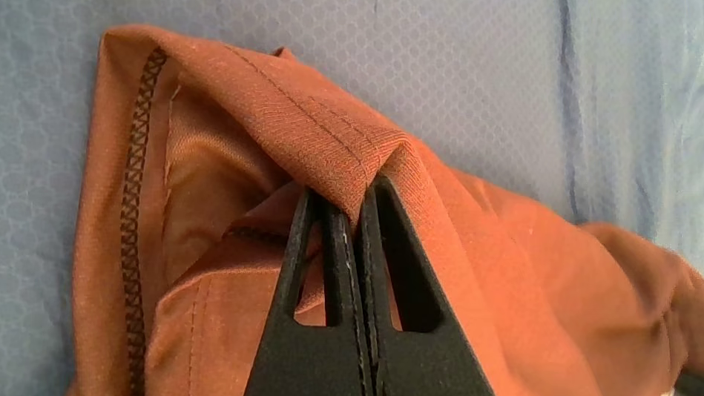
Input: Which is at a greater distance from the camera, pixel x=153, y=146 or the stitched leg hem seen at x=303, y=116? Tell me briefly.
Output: Pixel x=153, y=146, by depth.
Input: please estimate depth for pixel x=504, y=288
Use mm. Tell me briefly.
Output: 258 mm, roughly.
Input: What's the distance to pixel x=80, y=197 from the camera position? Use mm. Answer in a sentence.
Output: That's 141 mm.
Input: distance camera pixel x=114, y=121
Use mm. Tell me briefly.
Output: 143 mm from the camera.
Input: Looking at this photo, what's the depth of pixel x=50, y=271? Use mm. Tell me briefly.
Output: Depth: 138 mm.
